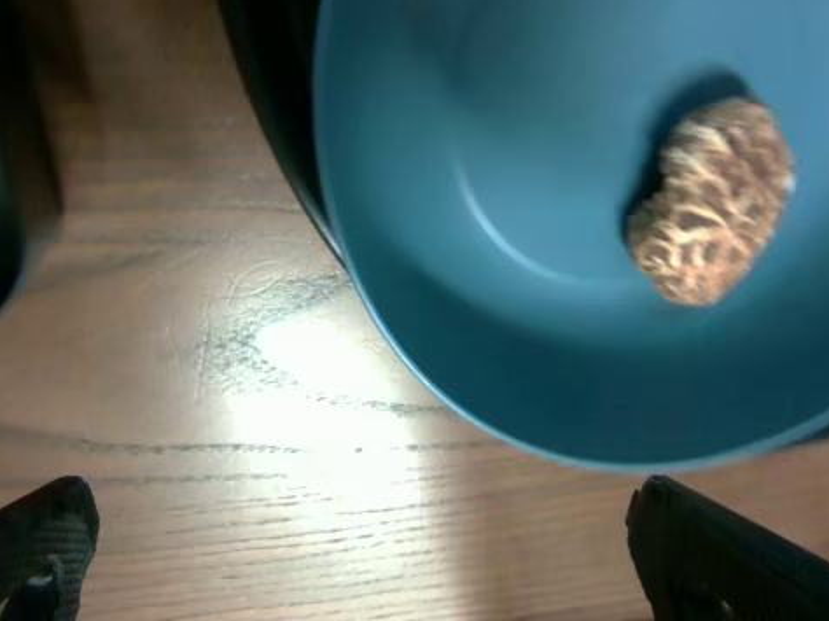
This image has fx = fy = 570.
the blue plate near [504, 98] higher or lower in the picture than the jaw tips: Higher
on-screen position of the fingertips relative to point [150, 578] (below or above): Above
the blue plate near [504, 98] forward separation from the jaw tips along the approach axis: 110 mm
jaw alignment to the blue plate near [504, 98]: Right by 42 mm and up by 53 mm
